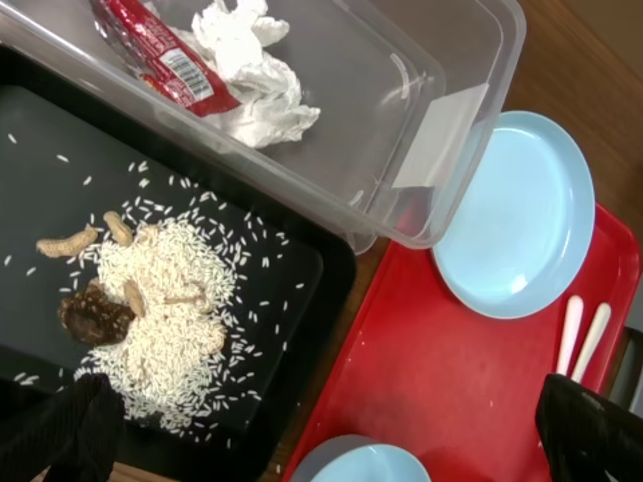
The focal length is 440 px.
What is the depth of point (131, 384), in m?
0.290
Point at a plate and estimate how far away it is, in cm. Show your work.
Pixel: (512, 247)
Edges: (479, 312), (569, 134)
Apparent size = √((569 - 479)² + (312 - 134)²) = 199 px
Real size ≈ 19.1 cm
Depth = focal length × real size / apparent size = 440 × 19.1 / 199 = 42.2 cm
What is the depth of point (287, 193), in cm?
28.5
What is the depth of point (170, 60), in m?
0.248
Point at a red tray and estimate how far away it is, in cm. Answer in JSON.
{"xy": [434, 382], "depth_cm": 38.7}
